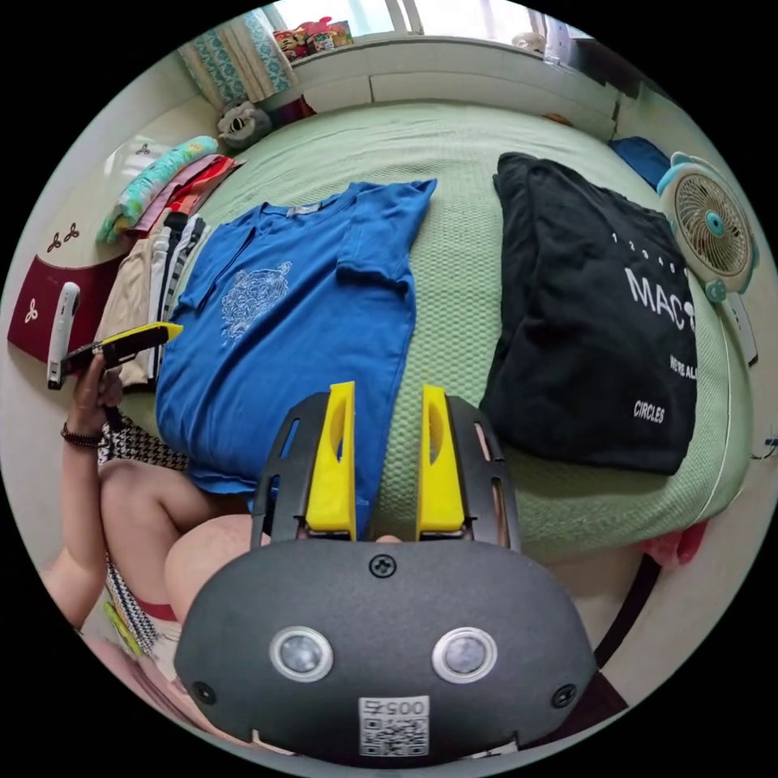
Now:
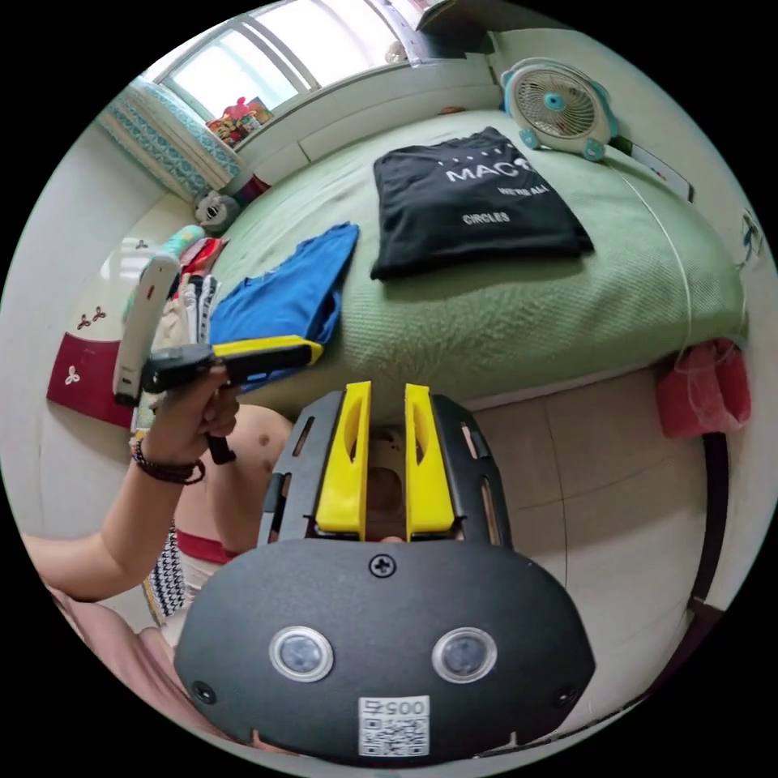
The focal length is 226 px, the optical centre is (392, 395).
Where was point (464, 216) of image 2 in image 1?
[637, 402]
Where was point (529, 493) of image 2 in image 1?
hidden
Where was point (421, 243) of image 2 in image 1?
[580, 429]
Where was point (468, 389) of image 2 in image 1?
hidden
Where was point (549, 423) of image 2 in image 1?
hidden
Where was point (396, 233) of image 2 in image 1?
[553, 374]
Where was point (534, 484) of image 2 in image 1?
hidden
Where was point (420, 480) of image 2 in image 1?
moved
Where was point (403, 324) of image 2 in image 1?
hidden
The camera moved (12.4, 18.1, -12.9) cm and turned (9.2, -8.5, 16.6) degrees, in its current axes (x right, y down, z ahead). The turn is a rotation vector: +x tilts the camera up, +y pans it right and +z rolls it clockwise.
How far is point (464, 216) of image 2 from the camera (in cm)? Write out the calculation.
Match in image 1: (637, 402)
Lens distortion: too large to triangulate
Estimated depth ≈ 22.2 cm
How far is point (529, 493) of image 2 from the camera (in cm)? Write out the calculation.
Match in image 1: hidden, so can't triangulate
Estimated depth ≈ 55.0 cm
